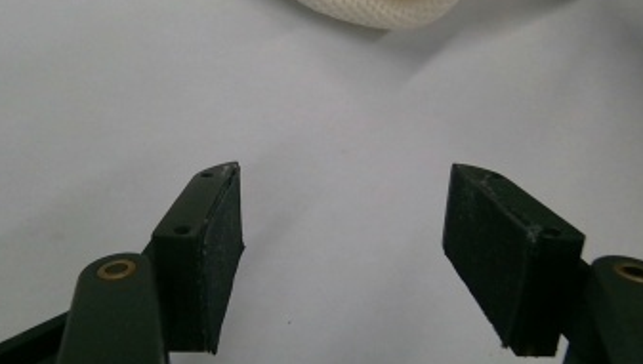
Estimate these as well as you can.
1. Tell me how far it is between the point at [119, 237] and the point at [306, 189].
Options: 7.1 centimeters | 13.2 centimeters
7.1 centimeters
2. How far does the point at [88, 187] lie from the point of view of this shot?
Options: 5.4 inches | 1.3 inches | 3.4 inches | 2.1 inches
5.4 inches
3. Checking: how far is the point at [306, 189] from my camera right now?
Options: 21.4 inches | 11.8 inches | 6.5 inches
6.5 inches
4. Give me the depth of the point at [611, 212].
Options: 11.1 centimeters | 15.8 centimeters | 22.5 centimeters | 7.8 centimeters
22.5 centimeters
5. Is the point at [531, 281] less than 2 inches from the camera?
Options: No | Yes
No
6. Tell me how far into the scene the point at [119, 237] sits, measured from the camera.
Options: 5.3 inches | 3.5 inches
5.3 inches
